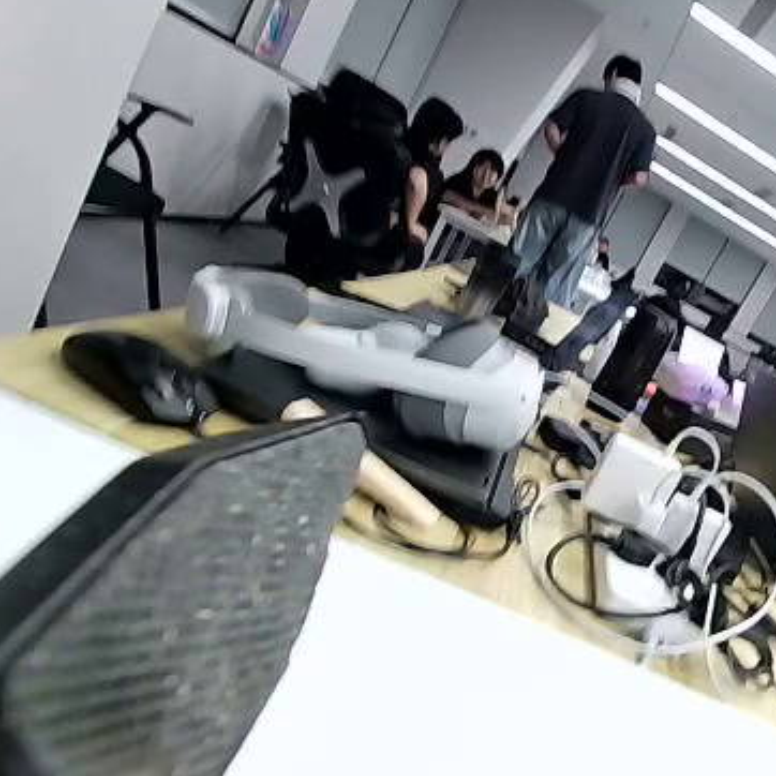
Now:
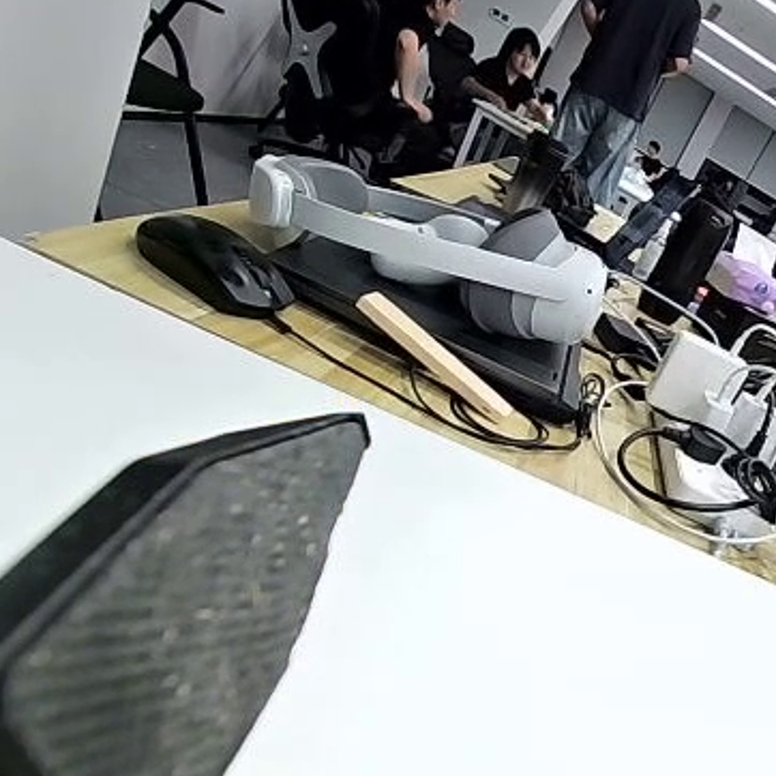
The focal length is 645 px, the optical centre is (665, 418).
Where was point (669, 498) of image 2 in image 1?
[597, 605]
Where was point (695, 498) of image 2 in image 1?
[622, 605]
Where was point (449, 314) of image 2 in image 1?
[380, 421]
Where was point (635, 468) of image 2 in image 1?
[564, 574]
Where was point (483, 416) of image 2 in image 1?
[407, 524]
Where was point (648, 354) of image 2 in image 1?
[588, 455]
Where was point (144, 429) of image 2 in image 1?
hidden
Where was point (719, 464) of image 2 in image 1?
[652, 567]
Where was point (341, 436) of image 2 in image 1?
on the gripper
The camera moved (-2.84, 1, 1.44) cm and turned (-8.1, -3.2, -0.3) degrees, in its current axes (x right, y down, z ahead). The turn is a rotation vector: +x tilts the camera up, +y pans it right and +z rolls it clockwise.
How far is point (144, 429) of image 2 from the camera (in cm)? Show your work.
Match in image 1: hidden, so can't triangulate
Depth by eye ≈ 30.0 cm
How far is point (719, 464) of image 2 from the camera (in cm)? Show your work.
Match in image 1: (652, 567)
Lens distortion: small
Without the rotation = (652, 567) rotated by (8.1, 3.2, 0.3) degrees = (687, 473)
Disparity in x = 687 - 719 = -32 px
Pixels from centre = 687 - 665 = 22 px
Depth = (focal length * move right - pixels from centre * move ahead) / disparity = (645 * (-2.84) - 22 * 1.44) / (-32) = (-1831.8 - 31.68) / (-32) = -1863.48 / (-32) = 58.2 cm
